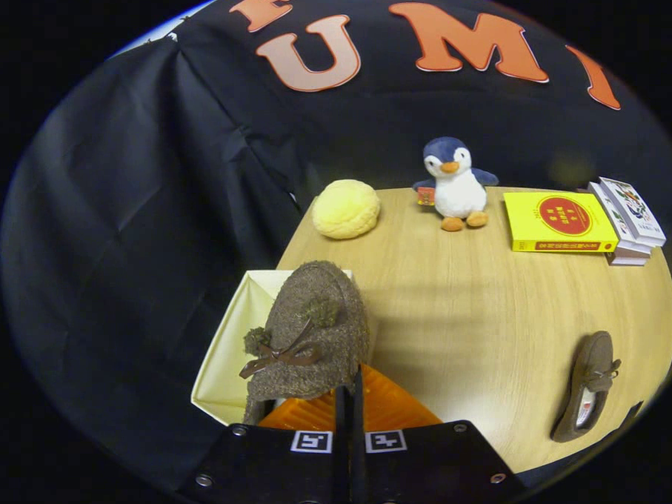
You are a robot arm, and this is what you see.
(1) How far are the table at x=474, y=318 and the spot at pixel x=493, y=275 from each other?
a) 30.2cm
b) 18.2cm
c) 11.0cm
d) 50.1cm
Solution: c)
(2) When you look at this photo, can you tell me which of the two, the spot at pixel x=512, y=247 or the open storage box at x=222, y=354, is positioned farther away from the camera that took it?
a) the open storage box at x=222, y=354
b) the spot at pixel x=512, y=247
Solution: b)
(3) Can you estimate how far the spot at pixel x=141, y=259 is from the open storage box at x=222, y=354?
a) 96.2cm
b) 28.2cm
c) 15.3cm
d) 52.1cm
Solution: d)
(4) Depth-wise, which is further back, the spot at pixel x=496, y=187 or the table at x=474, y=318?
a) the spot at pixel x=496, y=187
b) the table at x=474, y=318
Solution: a)
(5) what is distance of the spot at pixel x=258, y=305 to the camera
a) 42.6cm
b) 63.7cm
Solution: a)
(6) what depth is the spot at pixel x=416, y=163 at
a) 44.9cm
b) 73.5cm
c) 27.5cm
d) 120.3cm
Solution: b)
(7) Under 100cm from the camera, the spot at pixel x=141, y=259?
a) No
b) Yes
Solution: b)
